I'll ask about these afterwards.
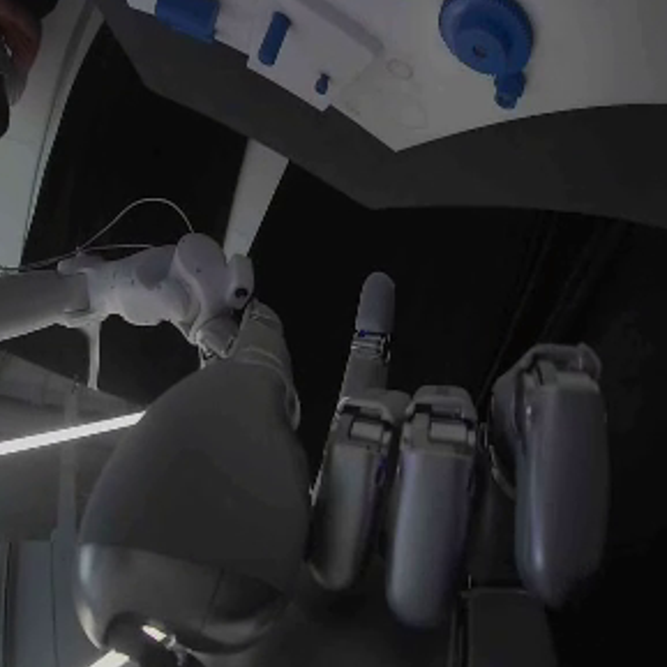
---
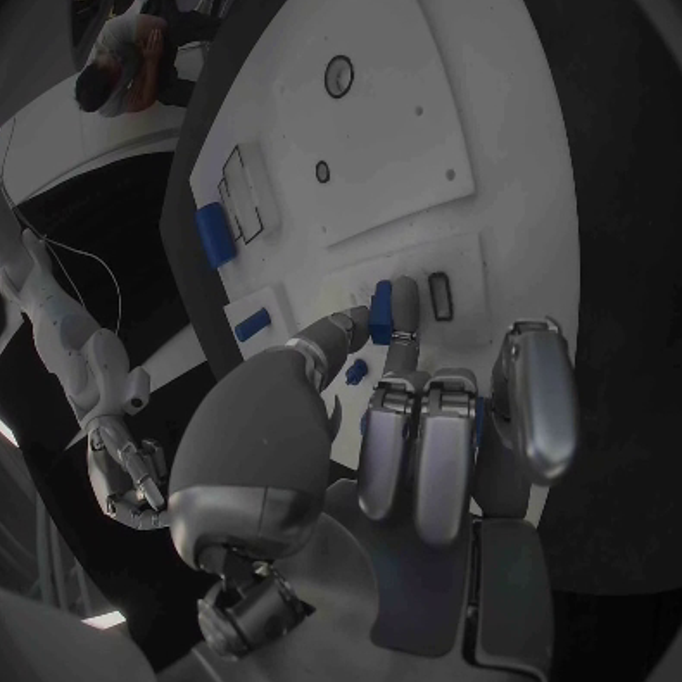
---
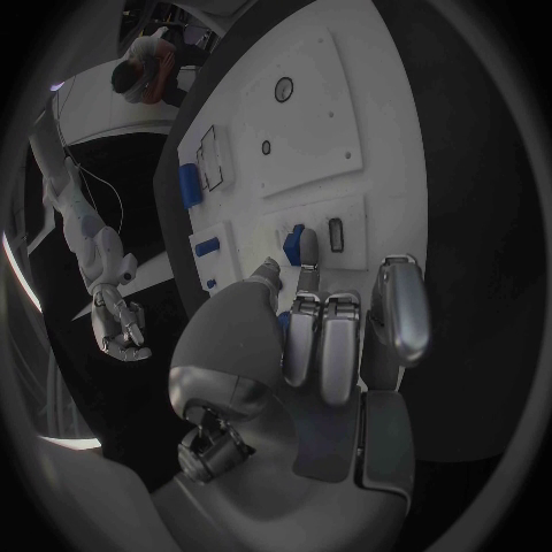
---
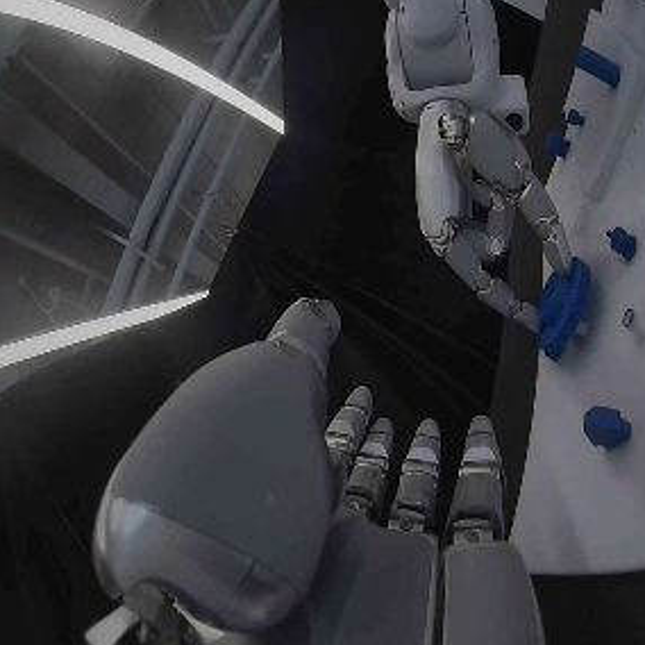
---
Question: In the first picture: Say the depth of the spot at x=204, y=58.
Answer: 0.350 metres

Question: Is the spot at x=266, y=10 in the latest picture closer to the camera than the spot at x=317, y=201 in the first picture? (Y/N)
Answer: N

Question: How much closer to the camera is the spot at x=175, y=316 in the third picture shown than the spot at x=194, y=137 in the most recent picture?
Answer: 1.120 metres

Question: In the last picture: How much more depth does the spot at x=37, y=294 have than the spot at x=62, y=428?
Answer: 0.955 metres

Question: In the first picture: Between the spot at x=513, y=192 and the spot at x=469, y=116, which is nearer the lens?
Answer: The spot at x=469, y=116

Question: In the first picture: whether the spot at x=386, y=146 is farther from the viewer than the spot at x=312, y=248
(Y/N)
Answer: N

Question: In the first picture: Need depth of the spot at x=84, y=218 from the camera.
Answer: 1.068 metres

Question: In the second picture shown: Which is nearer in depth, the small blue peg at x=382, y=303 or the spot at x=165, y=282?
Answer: The small blue peg at x=382, y=303

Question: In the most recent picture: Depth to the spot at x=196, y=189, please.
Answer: 2.344 metres

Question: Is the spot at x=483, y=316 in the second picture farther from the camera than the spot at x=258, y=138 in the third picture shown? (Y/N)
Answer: N

